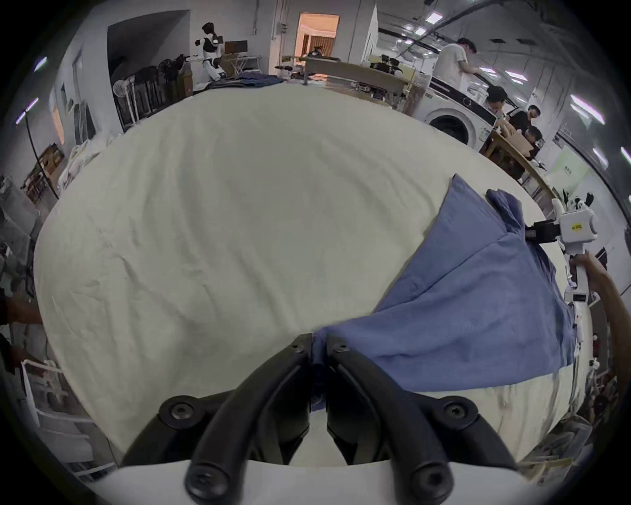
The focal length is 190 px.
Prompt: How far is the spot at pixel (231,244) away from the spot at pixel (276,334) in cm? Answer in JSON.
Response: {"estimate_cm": 8.3}

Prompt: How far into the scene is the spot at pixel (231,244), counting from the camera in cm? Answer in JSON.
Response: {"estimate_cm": 15.0}

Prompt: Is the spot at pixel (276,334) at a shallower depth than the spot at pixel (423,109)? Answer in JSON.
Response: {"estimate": true}

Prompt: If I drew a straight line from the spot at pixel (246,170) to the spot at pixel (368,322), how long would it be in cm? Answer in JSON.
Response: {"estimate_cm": 20.9}

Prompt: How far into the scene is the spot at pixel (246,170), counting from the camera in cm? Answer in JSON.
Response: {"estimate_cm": 20.4}

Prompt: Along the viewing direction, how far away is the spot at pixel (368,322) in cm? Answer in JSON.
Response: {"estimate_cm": 12.9}

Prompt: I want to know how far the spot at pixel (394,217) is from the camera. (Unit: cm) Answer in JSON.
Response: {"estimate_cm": 20.1}

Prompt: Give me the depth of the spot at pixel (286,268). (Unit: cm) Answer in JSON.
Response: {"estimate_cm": 14.7}

